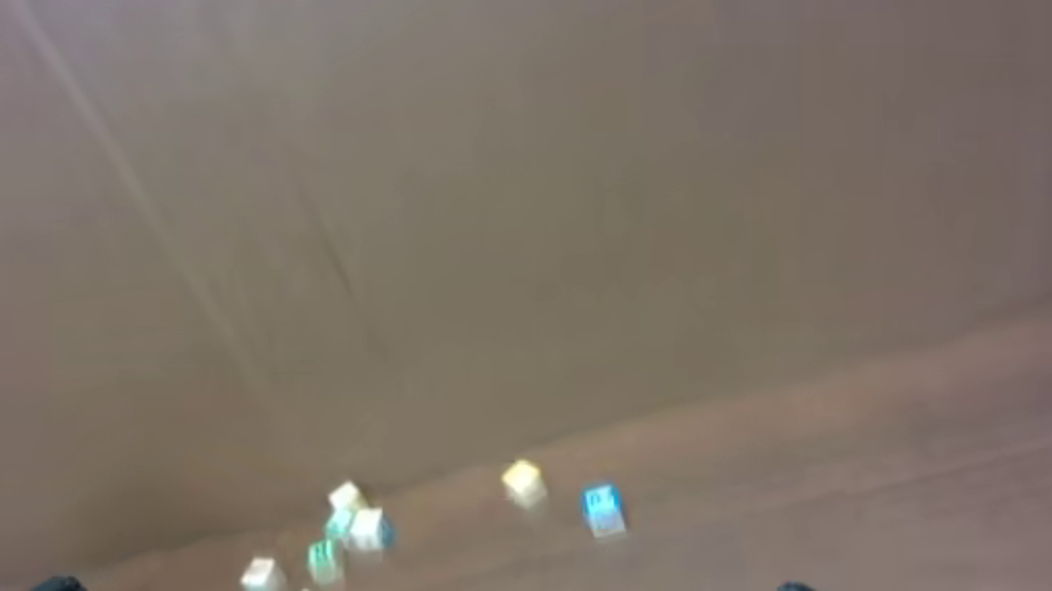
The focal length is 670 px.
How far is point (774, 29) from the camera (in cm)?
51.6
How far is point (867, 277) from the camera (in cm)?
62.4
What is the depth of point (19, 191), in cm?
61.0
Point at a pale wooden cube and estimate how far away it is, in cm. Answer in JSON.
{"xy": [523, 482], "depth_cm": 65.1}
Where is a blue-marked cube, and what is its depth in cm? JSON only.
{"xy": [602, 505], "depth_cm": 59.1}
